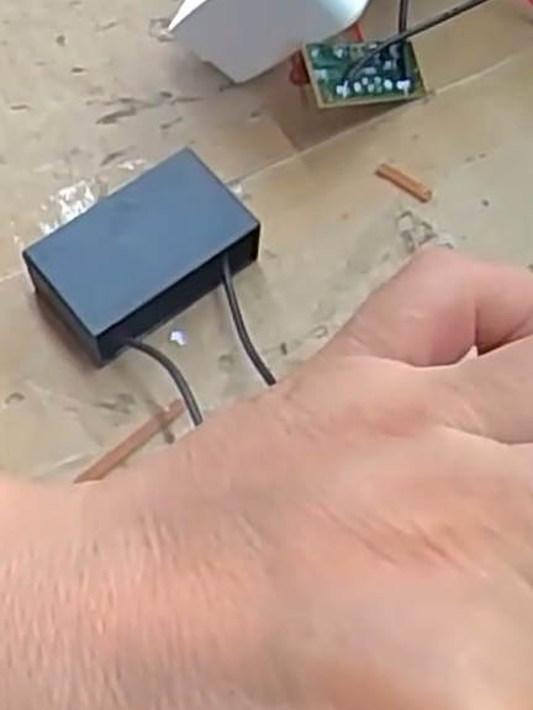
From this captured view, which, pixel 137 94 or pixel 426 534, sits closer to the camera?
pixel 426 534

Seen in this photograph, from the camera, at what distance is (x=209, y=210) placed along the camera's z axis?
0.212 metres

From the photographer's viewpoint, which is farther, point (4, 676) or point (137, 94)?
point (137, 94)

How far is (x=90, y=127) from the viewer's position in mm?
244

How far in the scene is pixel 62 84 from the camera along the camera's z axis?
0.815 feet

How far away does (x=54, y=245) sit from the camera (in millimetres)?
207

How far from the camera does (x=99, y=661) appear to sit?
0.409ft

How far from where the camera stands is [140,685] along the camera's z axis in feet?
0.397

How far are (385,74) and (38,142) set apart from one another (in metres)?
0.094

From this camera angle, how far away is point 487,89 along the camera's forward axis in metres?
0.254

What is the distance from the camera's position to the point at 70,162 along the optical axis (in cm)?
23.9

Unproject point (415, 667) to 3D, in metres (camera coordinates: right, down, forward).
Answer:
(0.016, 0.034, 0.108)

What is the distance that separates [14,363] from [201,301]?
4.7cm

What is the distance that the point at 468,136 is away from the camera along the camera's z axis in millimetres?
247

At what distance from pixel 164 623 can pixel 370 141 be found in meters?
0.159

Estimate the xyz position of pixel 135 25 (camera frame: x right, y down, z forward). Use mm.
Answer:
(-38, -97, 260)

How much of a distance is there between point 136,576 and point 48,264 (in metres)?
0.095

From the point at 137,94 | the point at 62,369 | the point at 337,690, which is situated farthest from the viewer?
the point at 137,94

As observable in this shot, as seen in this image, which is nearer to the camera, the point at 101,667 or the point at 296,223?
the point at 101,667

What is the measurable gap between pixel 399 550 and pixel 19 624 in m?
0.055

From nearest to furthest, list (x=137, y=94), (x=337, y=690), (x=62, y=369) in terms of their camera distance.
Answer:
(x=337, y=690) < (x=62, y=369) < (x=137, y=94)

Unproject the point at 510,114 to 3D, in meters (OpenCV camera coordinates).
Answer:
(0.067, -0.066, 0.251)
